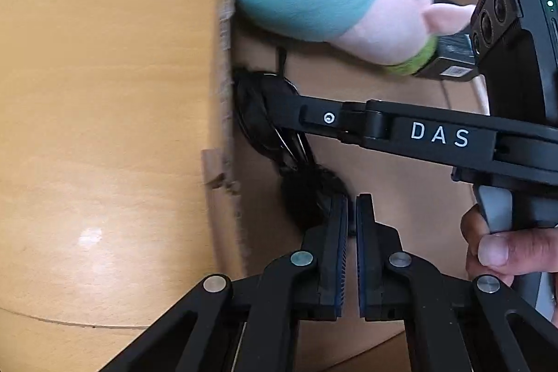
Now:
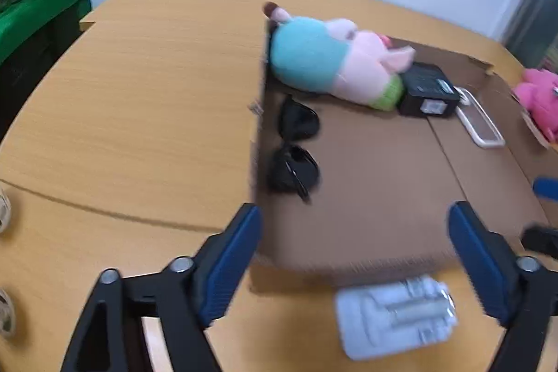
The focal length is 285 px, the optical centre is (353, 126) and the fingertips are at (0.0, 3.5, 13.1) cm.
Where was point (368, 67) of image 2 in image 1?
[406, 20]
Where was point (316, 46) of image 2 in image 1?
out of view
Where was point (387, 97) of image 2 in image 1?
[414, 62]
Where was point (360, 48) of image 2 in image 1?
out of view
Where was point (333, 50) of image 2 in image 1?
out of view
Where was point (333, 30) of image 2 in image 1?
out of view
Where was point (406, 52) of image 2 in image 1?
[464, 9]
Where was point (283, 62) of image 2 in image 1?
out of view
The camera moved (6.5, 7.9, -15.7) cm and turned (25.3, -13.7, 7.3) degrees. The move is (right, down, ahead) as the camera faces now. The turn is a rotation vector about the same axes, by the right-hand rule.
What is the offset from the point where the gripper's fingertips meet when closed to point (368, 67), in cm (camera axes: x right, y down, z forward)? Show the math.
In image 1: (406, 20)
Lens distortion: small
With the camera's turn undone = (406, 20) rotated by (-25.3, 13.7, -7.3) degrees = (469, 138)
Parallax in x = 469 - 368 = 101 px
Pixels from centre = 469 - 353 = 116 px
Depth = (focal length * move right - pixels from centre * move ahead) / parallax = (285 * 6.5 - 116 * (-15.7)) / 101 = (1852.5 - (-1821.2)) / 101 = 3673.7 / 101 = 36.4 cm
Right of the camera: about 2.0 cm
Down from the camera: about -7.7 cm
Offset = (right, down, depth) - fingertips = (2.0, -7.7, 36.4) - (0.0, 3.5, 13.1) = (2.0, -11.2, 23.3) cm
Is that point where the fingertips would close? no
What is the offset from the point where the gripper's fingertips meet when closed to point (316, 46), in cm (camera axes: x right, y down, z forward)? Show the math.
In image 1: out of view, so can't triangulate
Depth: about 33.6 cm
Right of the camera: about -4.5 cm
Down from the camera: about -9.8 cm
Offset = (right, down, depth) - fingertips = (-4.5, -9.8, 33.6) - (0.0, 3.5, 13.1) = (-4.5, -13.3, 20.5) cm
Is that point where the fingertips would close? no
